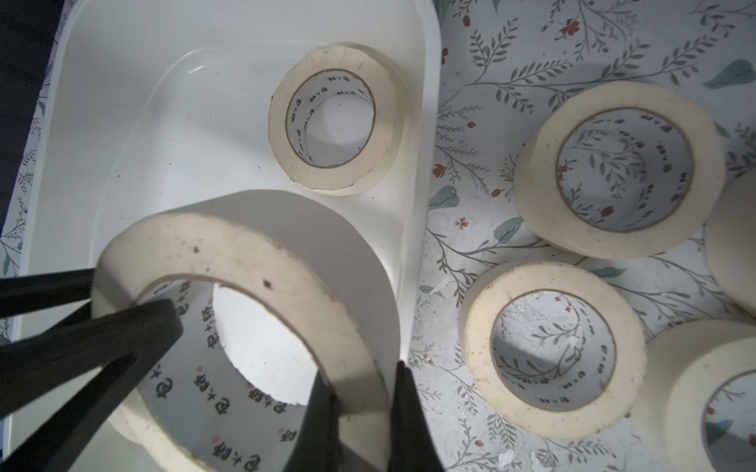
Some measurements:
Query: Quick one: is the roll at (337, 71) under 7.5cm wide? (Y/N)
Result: N
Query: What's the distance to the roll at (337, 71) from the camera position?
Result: ~23.5cm
